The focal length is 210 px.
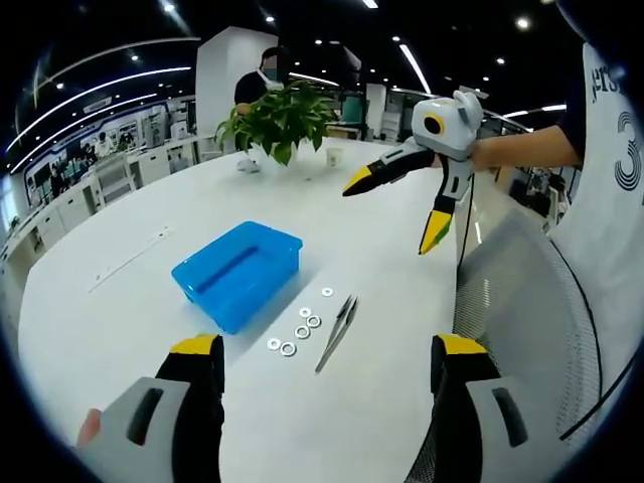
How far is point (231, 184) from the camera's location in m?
0.66

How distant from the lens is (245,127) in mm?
571

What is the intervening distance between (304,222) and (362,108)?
1599mm

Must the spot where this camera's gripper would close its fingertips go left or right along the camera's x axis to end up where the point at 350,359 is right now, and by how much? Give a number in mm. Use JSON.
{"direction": "right", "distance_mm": 25}

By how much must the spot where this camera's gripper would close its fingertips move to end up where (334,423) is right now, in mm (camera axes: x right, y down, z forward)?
(5, 117, 35)

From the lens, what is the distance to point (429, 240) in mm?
218

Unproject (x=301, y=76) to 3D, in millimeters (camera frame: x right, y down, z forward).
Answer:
(-584, -3940, 3914)

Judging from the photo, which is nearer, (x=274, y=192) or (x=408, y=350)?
(x=408, y=350)

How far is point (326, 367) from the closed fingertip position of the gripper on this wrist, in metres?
0.12

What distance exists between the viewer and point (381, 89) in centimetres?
472.8

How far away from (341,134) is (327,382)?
9.580 ft

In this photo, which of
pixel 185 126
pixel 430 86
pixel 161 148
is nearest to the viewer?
pixel 161 148

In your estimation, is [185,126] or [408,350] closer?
[408,350]

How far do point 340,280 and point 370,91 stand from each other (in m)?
6.40

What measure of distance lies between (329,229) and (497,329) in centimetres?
36.0

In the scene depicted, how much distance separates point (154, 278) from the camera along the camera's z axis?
0.931ft

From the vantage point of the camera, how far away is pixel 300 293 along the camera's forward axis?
0.972 feet

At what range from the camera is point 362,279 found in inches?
12.82

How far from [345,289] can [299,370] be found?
0.14 meters

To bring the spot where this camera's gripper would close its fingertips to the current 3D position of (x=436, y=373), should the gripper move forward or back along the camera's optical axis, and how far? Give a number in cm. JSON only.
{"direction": "back", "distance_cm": 4.2}

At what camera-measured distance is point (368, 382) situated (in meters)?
0.19

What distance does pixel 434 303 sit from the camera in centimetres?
28.3

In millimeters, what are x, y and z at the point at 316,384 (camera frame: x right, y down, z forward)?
(-10, 150, 187)

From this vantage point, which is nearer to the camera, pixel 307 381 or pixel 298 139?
pixel 307 381

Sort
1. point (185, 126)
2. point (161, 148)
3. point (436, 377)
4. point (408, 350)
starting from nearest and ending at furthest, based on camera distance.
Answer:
point (436, 377) → point (408, 350) → point (161, 148) → point (185, 126)

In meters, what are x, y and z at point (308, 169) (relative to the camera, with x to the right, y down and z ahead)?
(-0.069, -0.286, 0.801)

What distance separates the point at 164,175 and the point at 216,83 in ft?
5.61
